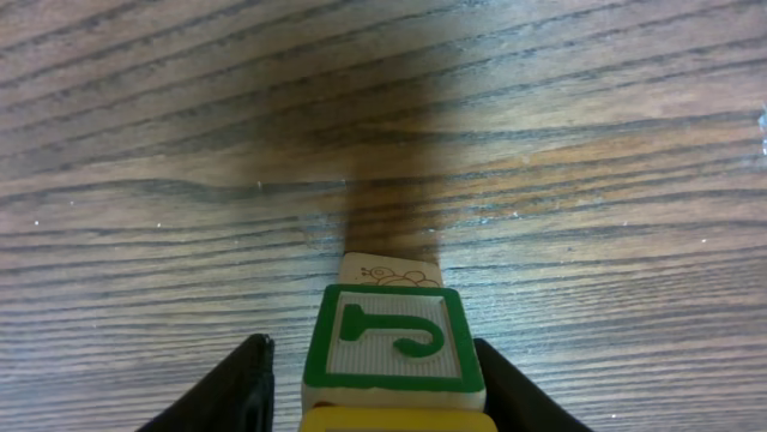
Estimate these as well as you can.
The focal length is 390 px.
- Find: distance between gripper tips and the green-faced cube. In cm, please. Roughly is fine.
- About 2 cm.
